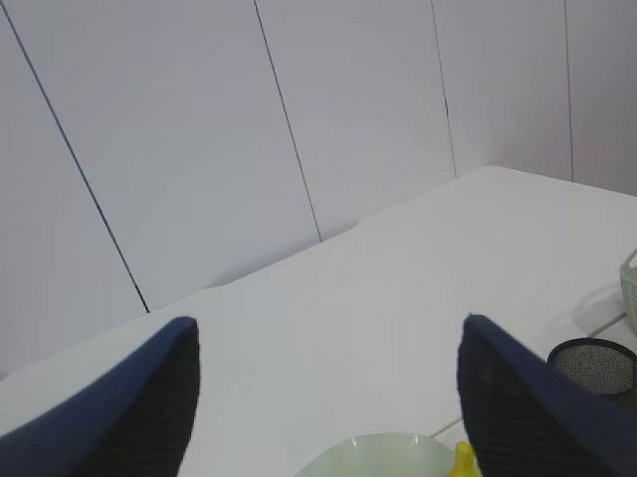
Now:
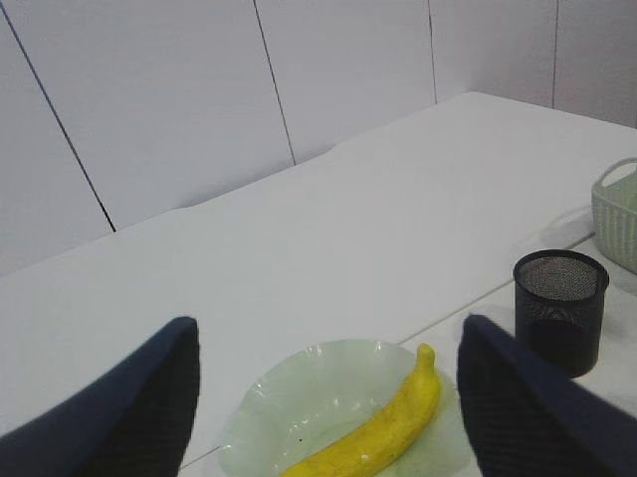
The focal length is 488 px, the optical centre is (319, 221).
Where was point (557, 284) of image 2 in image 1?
[593, 373]
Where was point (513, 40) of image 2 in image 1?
[528, 116]
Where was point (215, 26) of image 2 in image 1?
[246, 118]
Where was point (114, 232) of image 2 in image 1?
[148, 313]
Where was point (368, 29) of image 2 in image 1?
[388, 113]
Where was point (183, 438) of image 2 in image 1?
on the gripper
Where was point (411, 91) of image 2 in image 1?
[432, 168]
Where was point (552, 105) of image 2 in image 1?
[572, 175]
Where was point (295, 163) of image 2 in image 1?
[321, 240]
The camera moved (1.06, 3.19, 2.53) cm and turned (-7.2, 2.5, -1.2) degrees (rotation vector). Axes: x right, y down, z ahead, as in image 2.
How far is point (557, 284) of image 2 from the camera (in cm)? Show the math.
In image 1: (593, 373)
Lens distortion: small
With the camera's turn undone = (593, 373) rotated by (7.2, -2.5, 1.2) degrees = (555, 310)
Parallax in y = 310 - 284 = 26 px
Pixels from centre = 310 - 221 = 89 px
Depth = (focal length * move down - pixels from centre * move ahead) / parallax = (488 * 3.19 - 89 * 2.53) / 26 = (1556.72 - 225.17) / 26 = 1331.55 / 26 = 51.2 cm
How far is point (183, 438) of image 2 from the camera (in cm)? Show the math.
In image 1: it moves with the camera, so can't triangulate
Depth ≈ 10.9 cm
